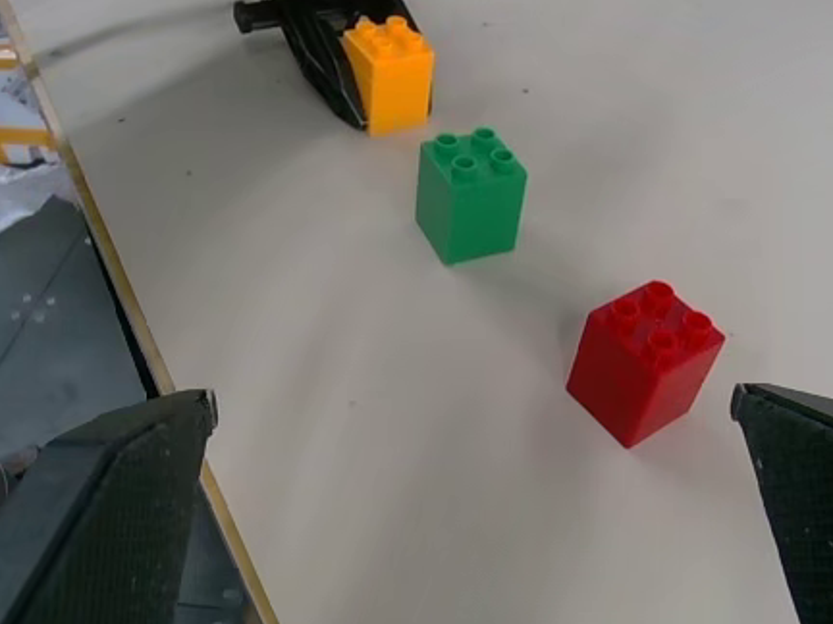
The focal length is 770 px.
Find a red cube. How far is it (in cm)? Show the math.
Location: (646, 359)
Endpoints: (589, 413), (694, 308)
Apparent size = √((694 - 589)² + (413 - 308)²) = 148 px
True size ≈ 4.7 cm
Distance = focal length × true size / apparent size = 770 × 4.7 / 148 = 24.5 cm
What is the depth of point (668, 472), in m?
0.24
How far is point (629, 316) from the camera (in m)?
0.23
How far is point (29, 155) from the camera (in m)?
1.36
